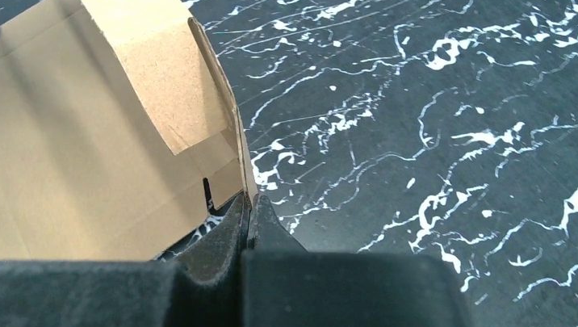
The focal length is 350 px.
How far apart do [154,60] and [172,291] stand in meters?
0.102

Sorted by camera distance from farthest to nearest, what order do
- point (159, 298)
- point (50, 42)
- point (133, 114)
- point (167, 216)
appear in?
point (50, 42)
point (133, 114)
point (167, 216)
point (159, 298)

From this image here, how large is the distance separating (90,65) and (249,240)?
264mm

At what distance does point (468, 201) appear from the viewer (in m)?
0.274

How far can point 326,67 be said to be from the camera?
314 millimetres

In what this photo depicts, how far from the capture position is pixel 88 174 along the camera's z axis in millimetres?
252

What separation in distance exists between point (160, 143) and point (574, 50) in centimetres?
38.1

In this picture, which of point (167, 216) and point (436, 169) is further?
point (436, 169)

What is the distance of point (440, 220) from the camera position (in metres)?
0.267

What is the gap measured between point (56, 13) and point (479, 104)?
38.4 cm

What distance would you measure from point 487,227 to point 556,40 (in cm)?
20.6

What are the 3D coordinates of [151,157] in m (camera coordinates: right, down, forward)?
(-0.103, -0.004, 0.255)

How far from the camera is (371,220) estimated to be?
0.867 ft

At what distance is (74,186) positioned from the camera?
249mm

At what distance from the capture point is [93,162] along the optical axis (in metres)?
0.255

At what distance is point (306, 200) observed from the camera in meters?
0.267

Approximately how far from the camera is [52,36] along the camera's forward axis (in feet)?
0.961

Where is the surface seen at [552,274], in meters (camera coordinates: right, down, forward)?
(0.187, 0.079, 0.257)

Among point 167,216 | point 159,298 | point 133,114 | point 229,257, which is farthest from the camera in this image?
point 133,114

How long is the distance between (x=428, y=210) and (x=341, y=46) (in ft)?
0.535

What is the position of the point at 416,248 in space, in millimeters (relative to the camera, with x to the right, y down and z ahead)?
(92, 61, 258)

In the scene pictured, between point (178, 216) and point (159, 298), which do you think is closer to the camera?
point (159, 298)

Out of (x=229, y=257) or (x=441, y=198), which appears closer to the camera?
(x=229, y=257)
